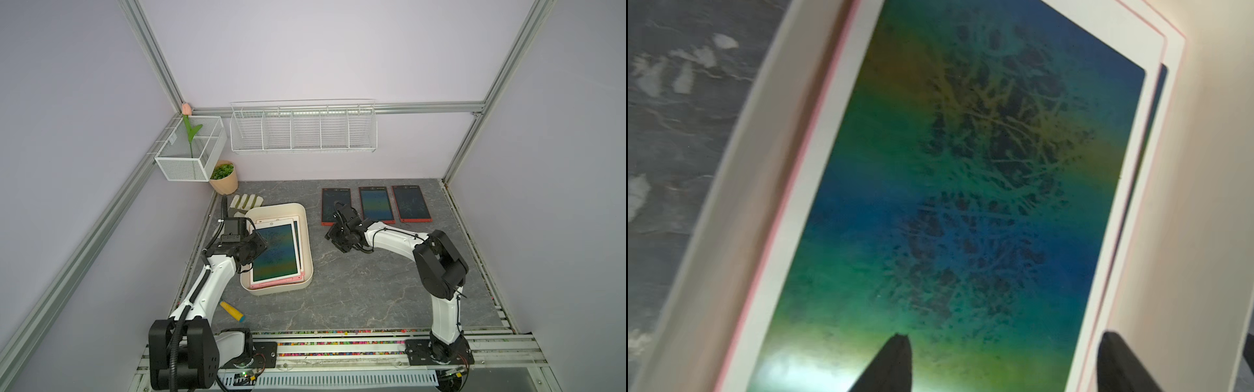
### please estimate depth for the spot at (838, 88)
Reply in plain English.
Maybe 0.165 meters.

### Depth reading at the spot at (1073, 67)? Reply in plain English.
0.195 meters or so.

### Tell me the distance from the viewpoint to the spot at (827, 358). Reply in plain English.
Close to 0.182 meters.

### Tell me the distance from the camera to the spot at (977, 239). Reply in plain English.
About 0.190 meters from the camera.

